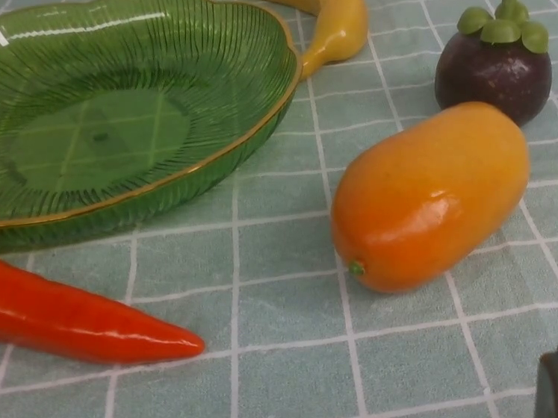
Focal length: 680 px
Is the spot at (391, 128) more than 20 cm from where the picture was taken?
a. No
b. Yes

b

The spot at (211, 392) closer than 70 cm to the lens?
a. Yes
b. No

a

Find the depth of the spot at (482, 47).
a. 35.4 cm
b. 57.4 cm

a

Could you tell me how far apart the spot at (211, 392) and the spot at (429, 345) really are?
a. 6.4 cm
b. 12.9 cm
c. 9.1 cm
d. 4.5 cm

c

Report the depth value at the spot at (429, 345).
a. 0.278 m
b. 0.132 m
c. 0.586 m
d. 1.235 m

a

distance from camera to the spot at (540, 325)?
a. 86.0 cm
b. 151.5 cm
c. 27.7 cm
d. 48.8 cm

c

